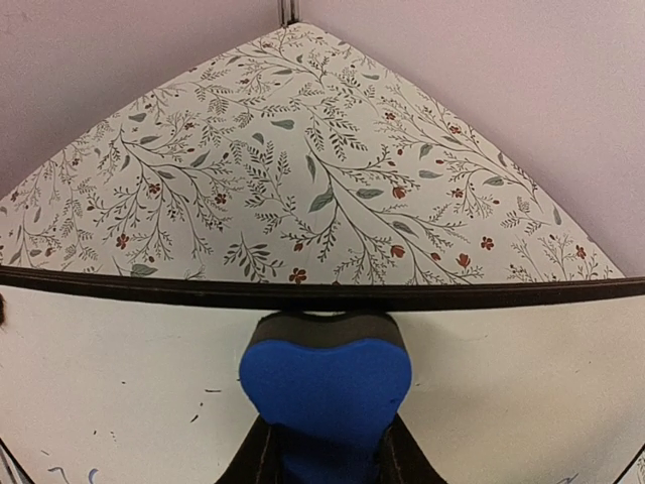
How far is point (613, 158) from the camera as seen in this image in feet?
0.989

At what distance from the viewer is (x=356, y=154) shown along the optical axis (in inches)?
15.99

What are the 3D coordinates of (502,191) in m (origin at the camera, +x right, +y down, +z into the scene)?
(0.225, -0.062, 0.392)

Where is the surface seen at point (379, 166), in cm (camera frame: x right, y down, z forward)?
(6.6, -8.7, 39.9)

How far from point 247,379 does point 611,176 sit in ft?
1.499

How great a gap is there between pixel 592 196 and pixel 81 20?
2.438 ft

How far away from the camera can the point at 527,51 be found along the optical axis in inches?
12.41

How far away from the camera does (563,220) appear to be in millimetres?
376

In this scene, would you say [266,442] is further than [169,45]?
No

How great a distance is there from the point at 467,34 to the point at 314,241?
33.2 cm

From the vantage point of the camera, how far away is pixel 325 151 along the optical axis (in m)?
0.407

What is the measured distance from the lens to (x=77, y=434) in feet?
0.353

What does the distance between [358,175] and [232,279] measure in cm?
18.3

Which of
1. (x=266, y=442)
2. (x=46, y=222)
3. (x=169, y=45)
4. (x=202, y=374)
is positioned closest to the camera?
(x=266, y=442)

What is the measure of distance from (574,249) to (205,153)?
48.5 centimetres

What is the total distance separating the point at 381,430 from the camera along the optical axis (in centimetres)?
7.3

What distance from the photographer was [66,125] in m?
0.420

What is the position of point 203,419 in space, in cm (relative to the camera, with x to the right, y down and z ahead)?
(-4.0, 5.9, 9.9)

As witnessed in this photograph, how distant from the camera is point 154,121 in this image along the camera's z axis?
431mm

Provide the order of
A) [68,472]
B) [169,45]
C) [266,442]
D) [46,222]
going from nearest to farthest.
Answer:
[266,442], [68,472], [46,222], [169,45]

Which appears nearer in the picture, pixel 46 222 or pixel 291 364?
pixel 291 364

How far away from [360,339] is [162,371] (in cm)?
6.5

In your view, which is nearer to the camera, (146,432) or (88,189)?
(146,432)
